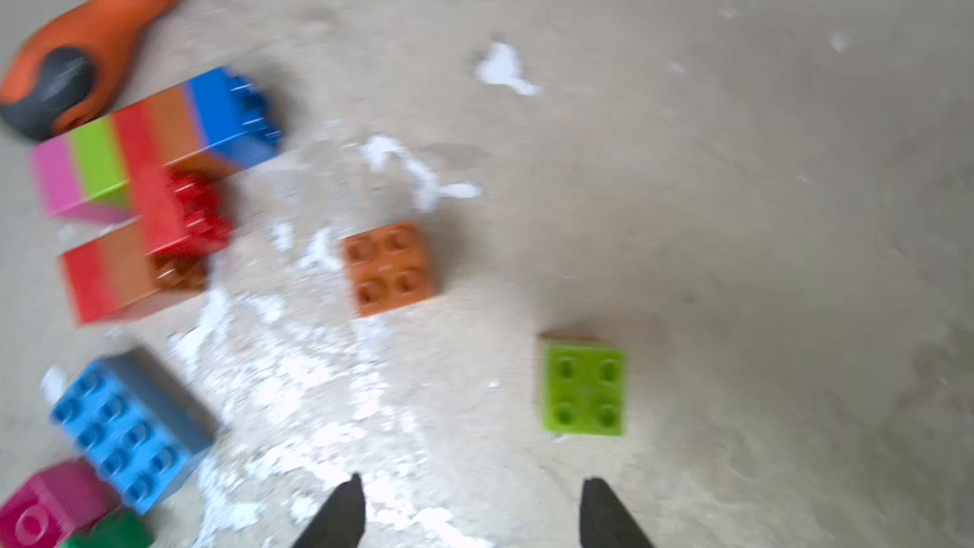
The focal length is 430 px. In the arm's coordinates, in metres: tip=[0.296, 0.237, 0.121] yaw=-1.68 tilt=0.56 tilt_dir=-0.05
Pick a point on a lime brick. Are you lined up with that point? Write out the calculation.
Lime brick: pixel (586, 369)
Where the gripper would land: (479, 396)
Offset right in the picture ≈ 0.042 m
Offset up in the picture ≈ 0.018 m
Picture right, in the arm's axes = (cos(yaw), sin(yaw)) = (cos(-1.68), sin(-1.68)) = (-0.109, -0.994)
Picture up, in the arm's axes = (-sin(yaw), cos(yaw)) = (0.994, -0.109)
Move = offset right × picture right + offset up × picture up = 0.042 × (-0.109, -0.994) + 0.018 × (0.994, -0.109) = (0.013, -0.044) m
Target = tip + move = (0.296, 0.237) + (0.013, -0.044) = (0.309, 0.193) m
Length of the move = √(0.013² + (-0.044)²) = 0.046 m
Lined up (within 0.02 m)? 0.046 ≥ 0.02, so no
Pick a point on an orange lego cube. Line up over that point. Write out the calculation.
Orange lego cube: pixel (387, 260)
Where the gripper would land: (479, 396)
Offset right in the picture ≈ -0.036 m
Offset up in the picture ≈ 0.057 m
Picture right, in the arm's axes = (cos(yaw), sin(yaw)) = (cos(-1.68), sin(-1.68)) = (-0.109, -0.994)
Picture up, in the arm's axes = (-sin(yaw), cos(yaw)) = (0.994, -0.109)
Move = offset right × picture right + offset up × picture up = -0.036 × (-0.109, -0.994) + 0.057 × (0.994, -0.109) = (0.061, 0.030) m
Target = tip + move = (0.296, 0.237) + (0.061, 0.030) = (0.357, 0.267) m
Length of the move = √(0.061² + 0.030²) = 0.068 m
Lined up already (within 0.02 m)? 0.068 ≥ 0.02, so no
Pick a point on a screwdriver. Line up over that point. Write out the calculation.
Screwdriver: pixel (66, 76)
Where the gripper would land: (479, 396)
Offset right in the picture ≈ -0.191 m
Offset up in the picture ≈ 0.138 m
Picture right, in the arm's axes = (cos(yaw), sin(yaw)) = (cos(-1.68), sin(-1.68)) = (-0.109, -0.994)
Picture up, in the arm's axes = (-sin(yaw), cos(yaw)) = (0.994, -0.109)
Move = offset right × picture right + offset up × picture up = -0.191 × (-0.109, -0.994) + 0.138 × (0.994, -0.109) = (0.158, 0.175) m
Target = tip + move = (0.296, 0.237) + (0.158, 0.175) = (0.454, 0.412) m
Length of the move = √(0.158² + 0.175²) = 0.236 m
Lined up already (within 0.02 m)? 0.236 ≥ 0.02, so no
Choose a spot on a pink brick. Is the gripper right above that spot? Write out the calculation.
Pink brick: pixel (61, 502)
Where the gripper would land: (479, 396)
Offset right in the picture ≈ -0.191 m
Offset up in the picture ≈ -0.044 m
Picture right, in the arm's axes = (cos(yaw), sin(yaw)) = (cos(-1.68), sin(-1.68)) = (-0.109, -0.994)
Picture up, in the arm's axes = (-sin(yaw), cos(yaw)) = (0.994, -0.109)
Move = offset right × picture right + offset up × picture up = -0.191 × (-0.109, -0.994) + (-0.044) × (0.994, -0.109) = (-0.023, 0.195) m
Target = tip + move = (0.296, 0.237) + (-0.023, 0.195) = (0.273, 0.432) m
Length of the move = √((-0.023)² + 0.195²) = 0.196 m
Lined up (within 0.02 m)? 0.196 ≥ 0.02, so no
